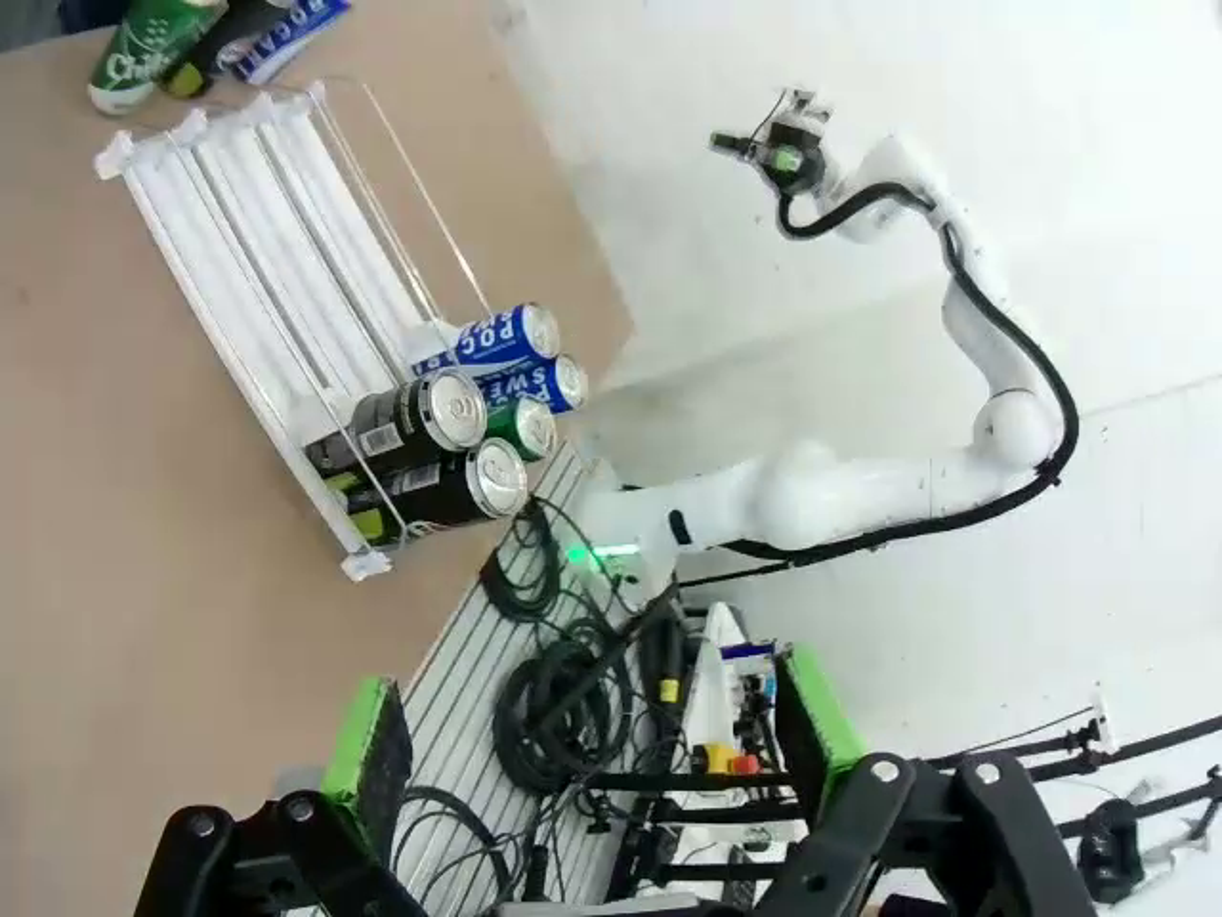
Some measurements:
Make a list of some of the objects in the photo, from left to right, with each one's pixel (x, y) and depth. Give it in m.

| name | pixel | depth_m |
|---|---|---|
| green beverage can | [151, 35] | 0.312 |
| white wire rack | [266, 216] | 0.488 |
| blue beverage can | [293, 33] | 0.449 |
| black beverage can | [419, 423] | 0.420 |
| white wire rack | [449, 703] | 0.761 |
| black beverage can | [487, 482] | 0.451 |
| blue beverage can | [508, 339] | 0.548 |
| green beverage can | [527, 423] | 0.515 |
| blue beverage can | [560, 383] | 0.573 |

